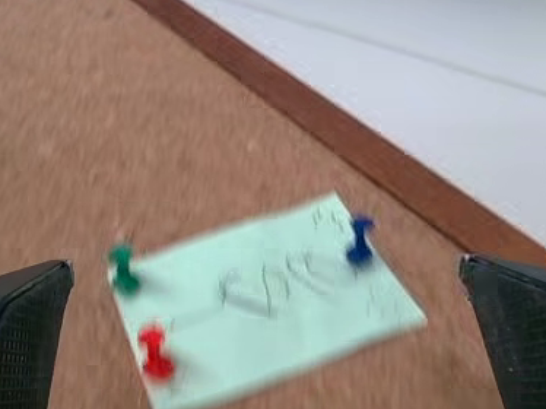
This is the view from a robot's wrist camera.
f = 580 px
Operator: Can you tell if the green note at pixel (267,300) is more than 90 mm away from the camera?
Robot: yes
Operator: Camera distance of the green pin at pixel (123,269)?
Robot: The green pin at pixel (123,269) sits about 161 mm away.
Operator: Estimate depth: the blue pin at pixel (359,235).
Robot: I'd estimate 170 mm.
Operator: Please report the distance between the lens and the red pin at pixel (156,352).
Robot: It's 141 mm away.
